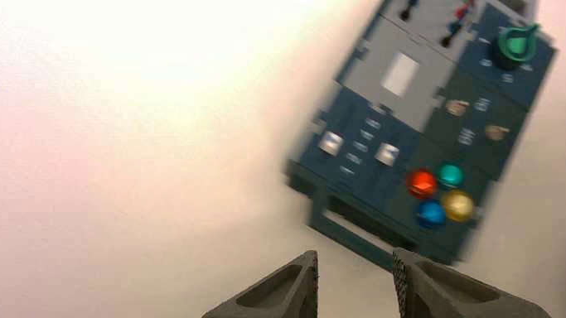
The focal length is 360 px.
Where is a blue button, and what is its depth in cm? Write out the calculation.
Pixel: (429, 213)
Opposite edges: (431, 200), (431, 228)
Apparent size = 228 - 200 = 28 px
True size: about 2.8 cm
Distance = focal length * true size / apparent size = 360 * 2.8 / 28 = 36.0 cm
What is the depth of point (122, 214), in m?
0.40
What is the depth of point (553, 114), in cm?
52.9
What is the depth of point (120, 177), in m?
0.40
